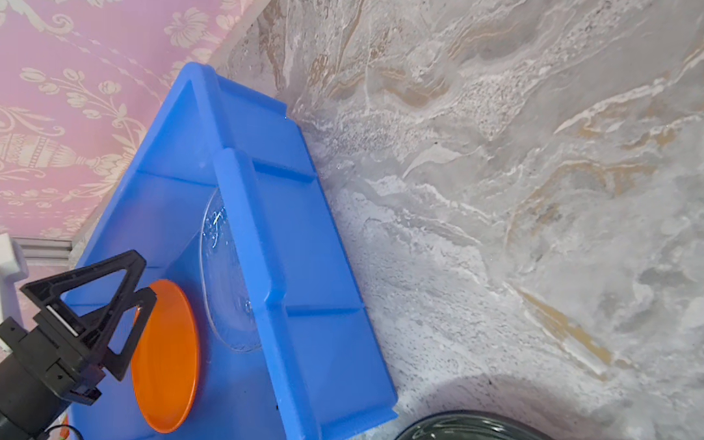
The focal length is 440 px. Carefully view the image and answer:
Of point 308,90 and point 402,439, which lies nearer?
point 402,439

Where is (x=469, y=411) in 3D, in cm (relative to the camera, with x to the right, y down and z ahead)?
(5.8, 9.2, 22.6)

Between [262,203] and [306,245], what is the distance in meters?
0.05

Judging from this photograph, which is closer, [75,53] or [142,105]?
[75,53]

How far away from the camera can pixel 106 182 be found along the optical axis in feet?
2.17

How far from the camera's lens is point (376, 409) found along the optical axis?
0.25m

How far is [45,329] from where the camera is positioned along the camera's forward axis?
0.26 meters

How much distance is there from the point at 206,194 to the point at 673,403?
341 mm

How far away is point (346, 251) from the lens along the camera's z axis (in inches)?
12.23

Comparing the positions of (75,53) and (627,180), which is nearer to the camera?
(627,180)

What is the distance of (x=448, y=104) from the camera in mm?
272

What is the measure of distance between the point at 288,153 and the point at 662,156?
0.671 feet

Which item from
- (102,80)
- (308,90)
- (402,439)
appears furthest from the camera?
(102,80)

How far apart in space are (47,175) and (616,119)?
0.68 m

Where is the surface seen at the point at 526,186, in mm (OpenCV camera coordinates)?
(86, -14, 239)

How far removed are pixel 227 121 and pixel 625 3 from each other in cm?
20.1

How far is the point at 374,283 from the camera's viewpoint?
293 mm

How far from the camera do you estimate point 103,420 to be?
1.403 feet

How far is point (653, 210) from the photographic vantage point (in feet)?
0.67

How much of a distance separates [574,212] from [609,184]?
17mm

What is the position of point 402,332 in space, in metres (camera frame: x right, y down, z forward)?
(0.030, 0.067, 0.276)

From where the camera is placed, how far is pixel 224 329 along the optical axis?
0.39 meters

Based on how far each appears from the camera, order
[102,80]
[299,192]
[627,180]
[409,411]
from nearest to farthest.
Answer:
[627,180] < [409,411] < [299,192] < [102,80]
